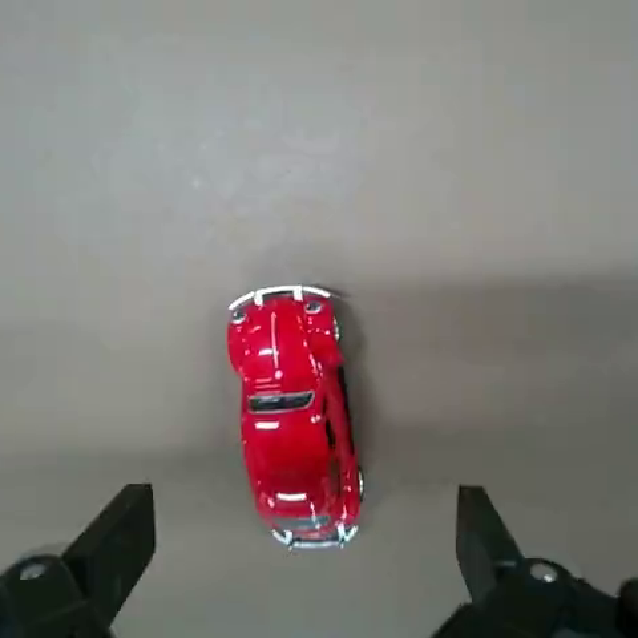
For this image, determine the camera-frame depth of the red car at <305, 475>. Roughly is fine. ~20 centimeters
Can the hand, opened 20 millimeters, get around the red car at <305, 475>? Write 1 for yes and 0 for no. 0
